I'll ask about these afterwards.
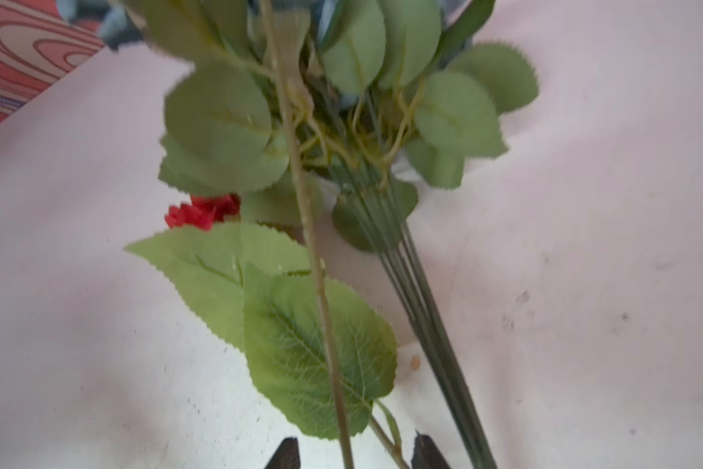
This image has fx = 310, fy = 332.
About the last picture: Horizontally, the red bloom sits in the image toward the left.
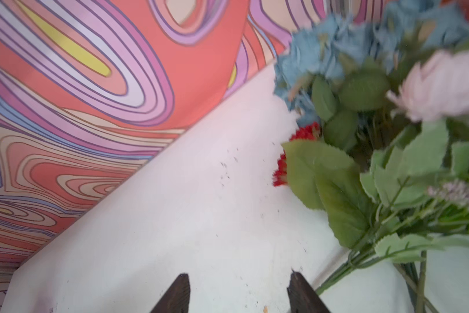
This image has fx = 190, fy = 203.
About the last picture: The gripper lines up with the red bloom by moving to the right.
